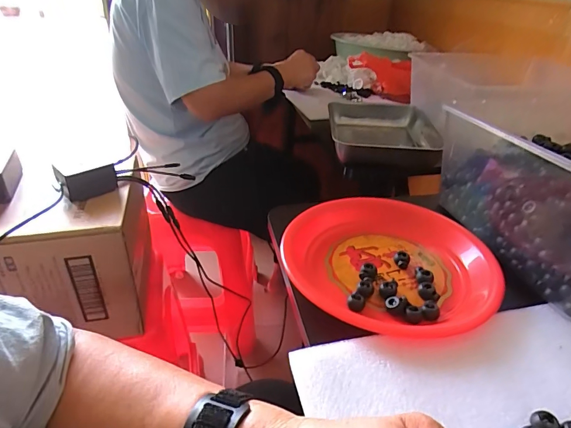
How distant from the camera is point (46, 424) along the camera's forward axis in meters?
0.277

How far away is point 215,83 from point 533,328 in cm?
64.5

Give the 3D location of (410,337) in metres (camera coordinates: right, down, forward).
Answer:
(0.110, 0.108, 0.343)

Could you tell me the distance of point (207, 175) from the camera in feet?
2.980

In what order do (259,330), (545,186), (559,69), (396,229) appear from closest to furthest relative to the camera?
1. (545,186)
2. (396,229)
3. (559,69)
4. (259,330)

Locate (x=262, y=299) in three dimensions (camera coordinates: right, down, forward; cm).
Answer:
(-8.0, 30.6, 139.2)

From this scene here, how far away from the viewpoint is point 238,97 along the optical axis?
81.6 centimetres

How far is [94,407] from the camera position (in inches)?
10.86

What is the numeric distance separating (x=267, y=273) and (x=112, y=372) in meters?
1.235

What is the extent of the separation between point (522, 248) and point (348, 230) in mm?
194

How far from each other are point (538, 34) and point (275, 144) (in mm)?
766

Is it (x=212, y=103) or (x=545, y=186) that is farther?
(x=212, y=103)

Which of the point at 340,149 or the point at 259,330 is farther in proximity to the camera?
the point at 259,330

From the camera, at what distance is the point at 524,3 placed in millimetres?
926

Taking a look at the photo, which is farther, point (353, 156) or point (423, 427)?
point (353, 156)

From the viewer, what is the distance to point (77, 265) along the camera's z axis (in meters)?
0.575

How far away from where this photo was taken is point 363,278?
40.9 centimetres

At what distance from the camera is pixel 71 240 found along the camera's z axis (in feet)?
1.809

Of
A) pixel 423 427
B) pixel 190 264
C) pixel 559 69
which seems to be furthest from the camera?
pixel 190 264

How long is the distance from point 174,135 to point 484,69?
0.747 m

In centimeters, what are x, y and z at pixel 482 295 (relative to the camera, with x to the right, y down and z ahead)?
(19.0, 7.9, 37.5)

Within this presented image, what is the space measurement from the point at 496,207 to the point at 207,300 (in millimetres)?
865

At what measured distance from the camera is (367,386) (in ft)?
1.008
